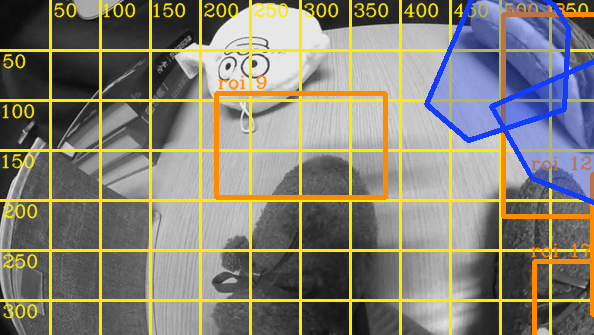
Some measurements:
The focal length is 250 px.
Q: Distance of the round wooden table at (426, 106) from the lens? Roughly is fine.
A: About 243 mm.
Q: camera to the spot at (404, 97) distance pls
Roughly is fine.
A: About 263 mm.
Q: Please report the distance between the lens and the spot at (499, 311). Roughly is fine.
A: About 84 mm.
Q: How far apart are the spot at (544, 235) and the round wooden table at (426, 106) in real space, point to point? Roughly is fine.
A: About 200 mm.
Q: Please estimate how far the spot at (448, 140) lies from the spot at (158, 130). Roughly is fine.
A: About 387 mm.
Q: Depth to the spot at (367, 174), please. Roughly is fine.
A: About 212 mm.
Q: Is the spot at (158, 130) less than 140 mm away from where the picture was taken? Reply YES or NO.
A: NO.
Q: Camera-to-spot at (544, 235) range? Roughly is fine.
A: About 81 mm.
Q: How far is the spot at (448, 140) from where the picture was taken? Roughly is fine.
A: About 208 mm.
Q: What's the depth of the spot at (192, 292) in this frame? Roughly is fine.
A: About 195 mm.
